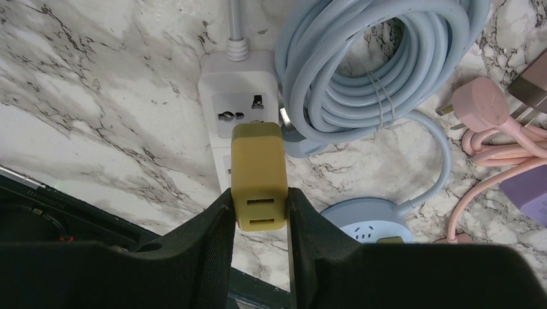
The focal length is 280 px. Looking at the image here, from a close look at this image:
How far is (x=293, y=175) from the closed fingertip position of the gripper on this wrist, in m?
0.12

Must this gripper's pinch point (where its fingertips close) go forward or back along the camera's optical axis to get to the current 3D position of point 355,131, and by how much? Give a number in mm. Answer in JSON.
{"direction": "forward", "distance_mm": 41}

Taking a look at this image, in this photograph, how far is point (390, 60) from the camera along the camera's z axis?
0.18m

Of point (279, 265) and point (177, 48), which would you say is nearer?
point (177, 48)

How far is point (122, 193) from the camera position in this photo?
0.886 feet

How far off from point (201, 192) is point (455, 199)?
0.881 ft

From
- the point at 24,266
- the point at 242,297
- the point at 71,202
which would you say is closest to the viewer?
the point at 24,266

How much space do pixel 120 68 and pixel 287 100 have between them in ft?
0.40

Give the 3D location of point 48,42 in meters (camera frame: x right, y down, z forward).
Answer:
(-0.145, -0.073, 0.176)

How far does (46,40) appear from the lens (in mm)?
174

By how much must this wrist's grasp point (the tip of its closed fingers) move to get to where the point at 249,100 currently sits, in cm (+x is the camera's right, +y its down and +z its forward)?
(-0.9, -5.4, 2.6)

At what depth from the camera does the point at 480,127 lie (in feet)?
0.63

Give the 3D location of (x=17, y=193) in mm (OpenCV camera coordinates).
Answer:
(-236, 32, 252)

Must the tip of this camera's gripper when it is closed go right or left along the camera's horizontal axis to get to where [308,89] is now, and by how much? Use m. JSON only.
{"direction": "right", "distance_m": 0.024}

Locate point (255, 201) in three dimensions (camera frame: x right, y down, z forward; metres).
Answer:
(-0.009, 0.020, 0.129)

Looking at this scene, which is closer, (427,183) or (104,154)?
(104,154)

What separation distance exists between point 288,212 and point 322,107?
0.294 feet

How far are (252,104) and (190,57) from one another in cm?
5.4

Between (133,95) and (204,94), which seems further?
(133,95)

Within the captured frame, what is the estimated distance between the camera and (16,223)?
241mm

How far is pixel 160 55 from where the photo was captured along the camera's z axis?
183 mm

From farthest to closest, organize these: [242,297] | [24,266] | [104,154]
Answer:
[242,297], [104,154], [24,266]

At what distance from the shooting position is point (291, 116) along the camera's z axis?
15.2 centimetres

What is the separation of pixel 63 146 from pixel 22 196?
0.247ft

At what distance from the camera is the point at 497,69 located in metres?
0.20

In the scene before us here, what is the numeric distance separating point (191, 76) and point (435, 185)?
9.02 inches

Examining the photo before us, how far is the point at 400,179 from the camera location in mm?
274
